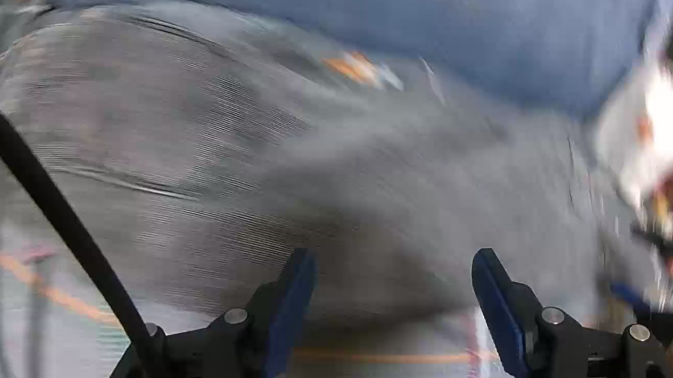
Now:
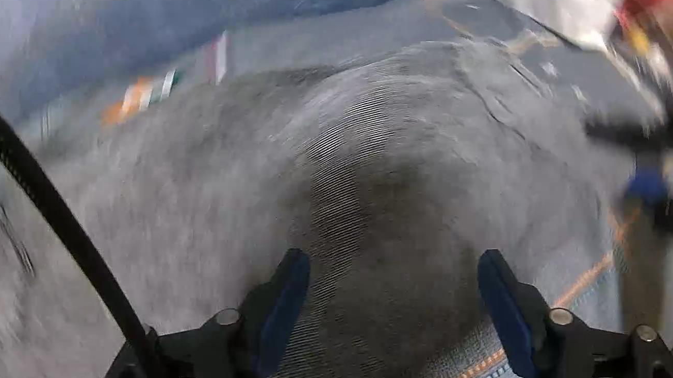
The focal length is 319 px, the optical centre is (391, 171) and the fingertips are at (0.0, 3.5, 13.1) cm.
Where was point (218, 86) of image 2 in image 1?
[445, 108]
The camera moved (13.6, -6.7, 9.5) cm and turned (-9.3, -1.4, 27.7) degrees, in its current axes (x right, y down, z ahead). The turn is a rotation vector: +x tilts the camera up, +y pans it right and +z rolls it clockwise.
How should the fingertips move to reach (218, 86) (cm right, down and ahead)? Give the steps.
Match in image 1: (445, 108)
Lens distortion: too large to triangulate
Estimated depth ≈ 20.9 cm
Right of the camera ≈ -13.0 cm
Down from the camera ≈ -6.4 cm
Offset = (right, down, depth) − fingertips = (-13.0, -6.4, 20.9) − (0.0, 3.5, 13.1) = (-13.0, -9.9, 7.8) cm
Would the fingertips close on that exact spot? no
